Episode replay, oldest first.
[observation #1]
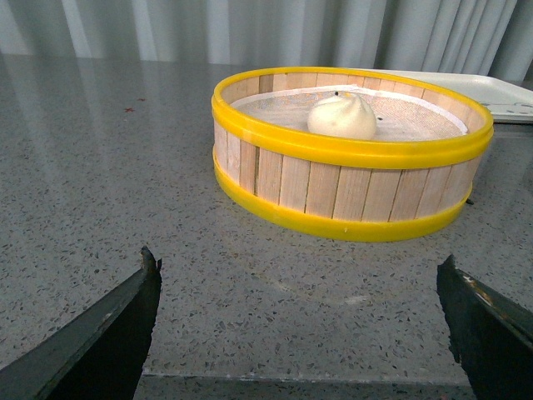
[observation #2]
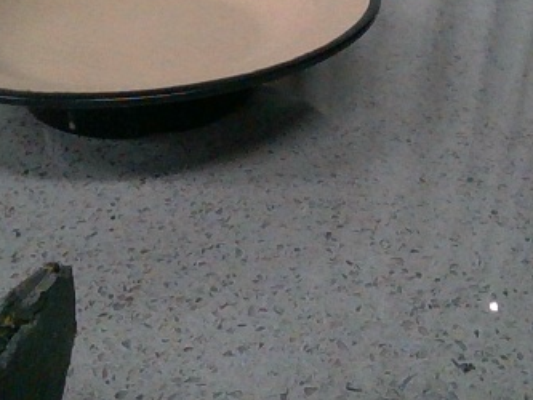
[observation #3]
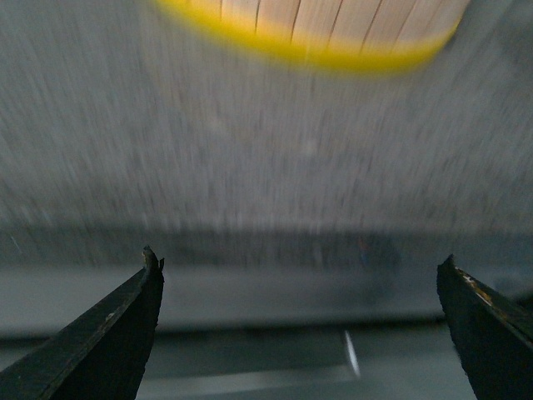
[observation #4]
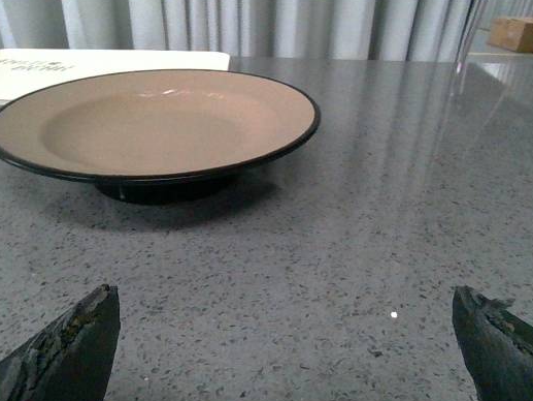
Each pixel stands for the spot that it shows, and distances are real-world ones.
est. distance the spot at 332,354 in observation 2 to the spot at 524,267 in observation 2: 7.3 centimeters
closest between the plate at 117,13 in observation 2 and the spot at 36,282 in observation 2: the spot at 36,282 in observation 2
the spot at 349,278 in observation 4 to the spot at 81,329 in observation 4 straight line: 15.2 centimeters
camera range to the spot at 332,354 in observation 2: 17.2 centimeters
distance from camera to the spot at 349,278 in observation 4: 20.8 centimeters
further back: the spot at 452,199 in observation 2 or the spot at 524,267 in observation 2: the spot at 452,199 in observation 2
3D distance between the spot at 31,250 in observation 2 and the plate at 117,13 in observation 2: 17.5 centimeters
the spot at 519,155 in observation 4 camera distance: 36.4 centimeters
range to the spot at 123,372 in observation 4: 15.2 centimeters
